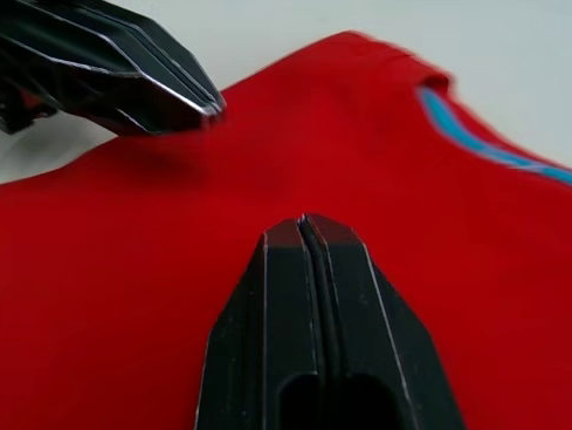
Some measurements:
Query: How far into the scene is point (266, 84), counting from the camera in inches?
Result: about 7.0 inches
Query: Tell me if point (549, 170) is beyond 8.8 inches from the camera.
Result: no
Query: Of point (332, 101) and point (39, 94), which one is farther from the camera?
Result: point (332, 101)
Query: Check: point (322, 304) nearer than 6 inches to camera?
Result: yes
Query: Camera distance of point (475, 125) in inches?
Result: about 6.4 inches
